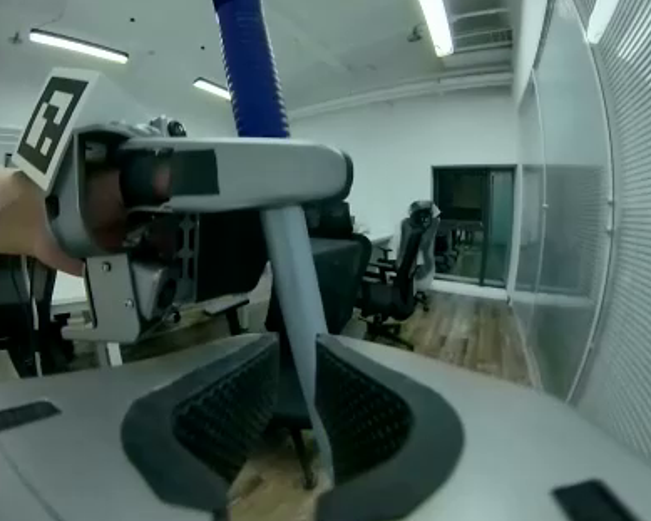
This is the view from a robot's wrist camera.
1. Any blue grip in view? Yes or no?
yes
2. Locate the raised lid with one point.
The camera can't see the raised lid from here.
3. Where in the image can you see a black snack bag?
I'd need a view that shows the black snack bag, and this one doesn't.
